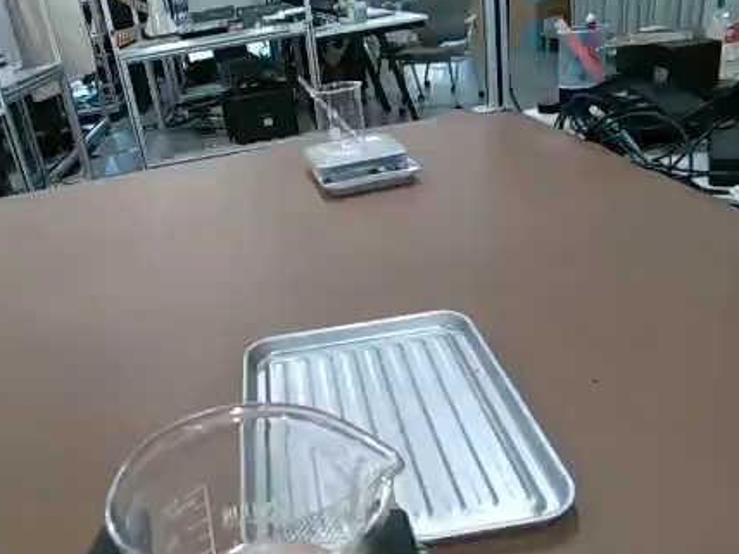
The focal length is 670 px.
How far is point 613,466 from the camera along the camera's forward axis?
42.9 cm

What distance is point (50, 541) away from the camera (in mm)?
407

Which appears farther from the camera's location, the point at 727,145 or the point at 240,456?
the point at 727,145

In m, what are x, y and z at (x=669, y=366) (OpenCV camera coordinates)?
(0.223, 0.068, 0.522)

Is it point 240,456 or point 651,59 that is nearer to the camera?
point 240,456

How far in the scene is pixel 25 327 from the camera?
0.701 meters

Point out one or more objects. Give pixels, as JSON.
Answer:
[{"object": "beaker", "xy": [265, 518]}, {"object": "clear glass vessel", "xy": [342, 113]}]

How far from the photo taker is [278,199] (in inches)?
40.03

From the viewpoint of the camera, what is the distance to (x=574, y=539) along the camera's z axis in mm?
379

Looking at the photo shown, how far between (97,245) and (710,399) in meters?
0.773

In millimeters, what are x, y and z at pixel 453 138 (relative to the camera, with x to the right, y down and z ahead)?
(144, -244, 1211)

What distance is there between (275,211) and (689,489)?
0.681 meters

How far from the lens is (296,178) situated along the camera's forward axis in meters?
1.105

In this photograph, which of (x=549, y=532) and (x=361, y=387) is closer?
(x=549, y=532)

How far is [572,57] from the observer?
4.185 feet

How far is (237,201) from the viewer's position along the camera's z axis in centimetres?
103.3

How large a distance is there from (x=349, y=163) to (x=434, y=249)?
0.305 m

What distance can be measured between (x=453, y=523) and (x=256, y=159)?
3.251 ft
